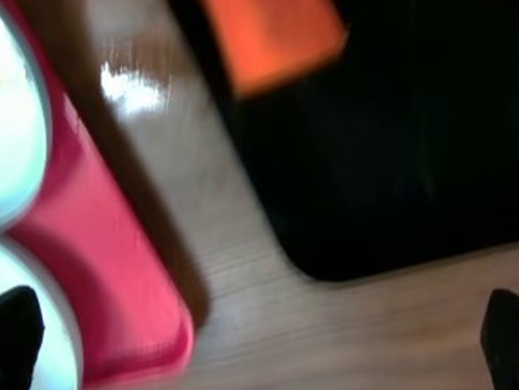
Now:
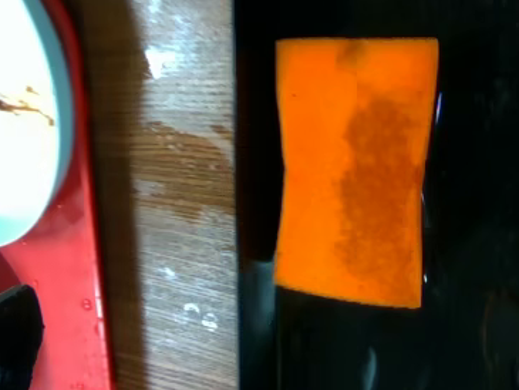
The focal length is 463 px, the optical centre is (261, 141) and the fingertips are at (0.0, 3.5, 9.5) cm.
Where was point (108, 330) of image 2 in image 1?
[146, 236]
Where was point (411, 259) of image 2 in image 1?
[319, 5]
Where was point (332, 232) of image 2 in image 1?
[258, 21]
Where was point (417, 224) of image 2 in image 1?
out of view
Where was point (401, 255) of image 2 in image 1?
[311, 6]
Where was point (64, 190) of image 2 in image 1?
[57, 133]
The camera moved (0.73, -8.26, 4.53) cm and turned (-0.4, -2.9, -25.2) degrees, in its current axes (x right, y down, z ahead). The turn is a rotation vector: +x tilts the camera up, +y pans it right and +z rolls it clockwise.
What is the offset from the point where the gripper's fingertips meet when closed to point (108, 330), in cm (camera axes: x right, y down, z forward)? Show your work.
Same point in image 1: (146, 236)
Lens distortion: small
Corrected for the turn = (146, 236) rotated by (0.4, 2.9, 25.2) degrees = (142, 179)
Shift in y = 179 - 330 = -151 px
Pixels from centre = 179 - 141 = 38 px
Depth = (focal length * move down - pixels from centre * move ahead) / shift = (463 * (-8.26) - 38 * 4.53) / (-151) = (-3824.38 - 172.14) / (-151) = -3996.52 / (-151) = 26.5 cm
Right of the camera = (x - centre x) * depth / focal length = (108 - 261) * 26.5 / 463 = -8.8 cm
Down from the camera = (y - centre y) * depth / focal length = (330 - 141) * 26.5 / 463 = 10.8 cm
Offset = (right, down, depth) - fingertips = (-8.8, 10.8, 26.5) - (0.0, 3.5, 9.5) = (-8.8, 7.3, 17.0) cm
If I closed now, would that point be between the fingertips? no
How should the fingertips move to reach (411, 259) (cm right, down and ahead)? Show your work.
Same point in image 1: (319, 5)
Lens distortion: small
Corrected for the turn = (319, 5) rotated by (0.4, 2.9, 25.2) degrees = (396, 43)
Shift in y = 43 - 259 = -216 px
Pixels from centre = 43 - 141 = -98 px
Depth = (focal length * move down - pixels from centre * move ahead) / shift = (463 * (-8.26) - (-98) * 4.53) / (-216) = (-3824.38 - (-443.94)) / (-216) = -3380.44 / (-216) = 15.7 cm
Right of the camera = (x - centre x) * depth / focal length = (411 - 261) * 15.7 / 463 = 5.1 cm
Down from the camera = (y - centre y) * depth / focal length = (259 - 141) * 15.7 / 463 = 4.0 cm
Offset = (right, down, depth) - fingertips = (5.1, 4.0, 15.7) - (0.0, 3.5, 9.5) = (5.1, 0.5, 6.2) cm
If I closed now, would that point be between the fingertips? no
